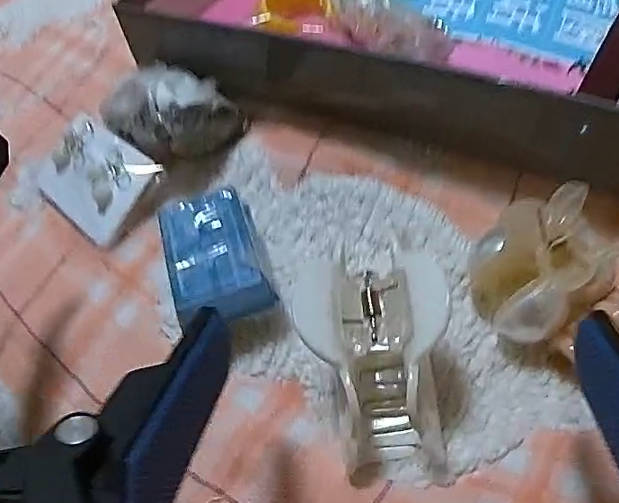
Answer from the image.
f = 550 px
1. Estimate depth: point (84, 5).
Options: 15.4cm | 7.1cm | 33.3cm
33.3cm
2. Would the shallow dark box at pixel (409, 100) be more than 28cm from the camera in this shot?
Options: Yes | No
No
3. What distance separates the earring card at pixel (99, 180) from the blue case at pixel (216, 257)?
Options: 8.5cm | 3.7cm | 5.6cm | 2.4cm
8.5cm
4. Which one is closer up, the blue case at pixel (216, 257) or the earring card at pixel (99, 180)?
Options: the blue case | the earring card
the blue case
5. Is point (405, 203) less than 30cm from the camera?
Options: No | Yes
Yes
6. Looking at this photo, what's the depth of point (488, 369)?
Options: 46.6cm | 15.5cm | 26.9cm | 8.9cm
15.5cm
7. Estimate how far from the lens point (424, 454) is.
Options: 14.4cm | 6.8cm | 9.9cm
14.4cm
